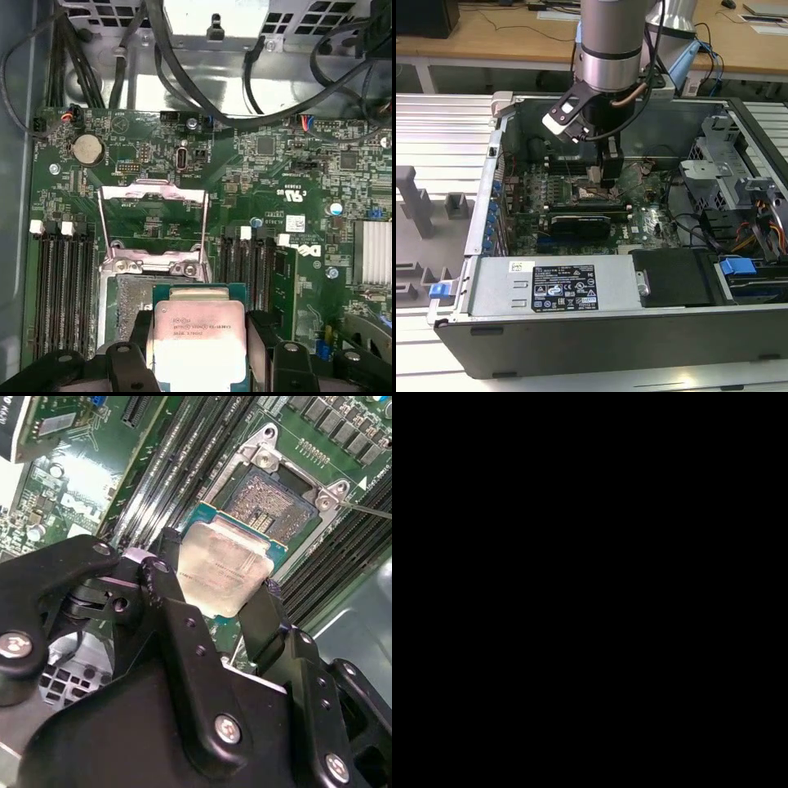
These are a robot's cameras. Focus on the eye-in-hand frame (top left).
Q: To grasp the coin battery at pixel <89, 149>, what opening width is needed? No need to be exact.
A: 0.02 m
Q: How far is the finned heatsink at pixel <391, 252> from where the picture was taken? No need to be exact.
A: 0.21 m
